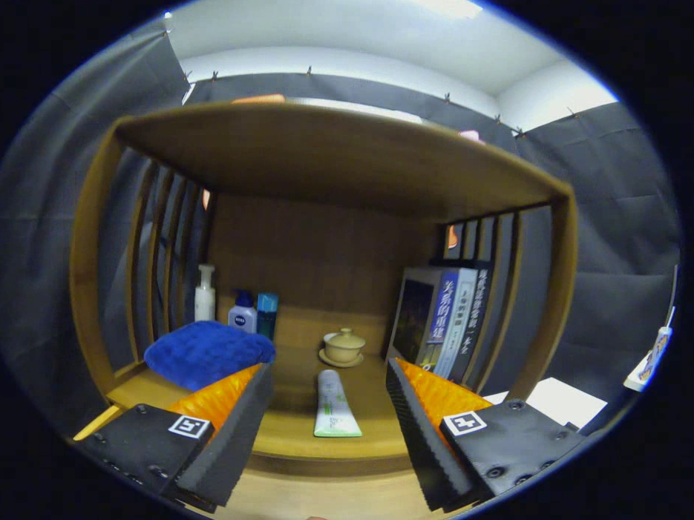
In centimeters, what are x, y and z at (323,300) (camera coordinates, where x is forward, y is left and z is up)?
(57.0, 5.6, -10.9)

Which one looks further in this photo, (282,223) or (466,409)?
(282,223)

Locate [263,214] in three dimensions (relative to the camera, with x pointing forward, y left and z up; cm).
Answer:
(54.2, 19.5, 12.7)

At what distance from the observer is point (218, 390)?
9.5 centimetres

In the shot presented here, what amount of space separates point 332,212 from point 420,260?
258mm

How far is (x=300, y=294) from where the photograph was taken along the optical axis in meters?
0.56

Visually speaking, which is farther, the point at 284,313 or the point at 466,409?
the point at 284,313

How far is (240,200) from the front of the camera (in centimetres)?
53.2

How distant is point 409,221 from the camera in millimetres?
595

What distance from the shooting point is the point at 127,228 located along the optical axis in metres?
0.57

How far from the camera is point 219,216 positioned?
1.724 ft

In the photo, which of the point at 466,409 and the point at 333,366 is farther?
the point at 333,366

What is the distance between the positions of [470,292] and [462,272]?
0.174ft

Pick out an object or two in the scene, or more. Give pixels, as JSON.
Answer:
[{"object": "saucer", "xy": [341, 362]}, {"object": "wooden shelf", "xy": [324, 153]}, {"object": "folded blue towel", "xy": [208, 353]}]

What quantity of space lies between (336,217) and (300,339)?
1.163 feet

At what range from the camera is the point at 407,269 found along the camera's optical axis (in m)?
0.56

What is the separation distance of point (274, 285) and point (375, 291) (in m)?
0.24

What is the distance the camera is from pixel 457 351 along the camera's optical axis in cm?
44.8
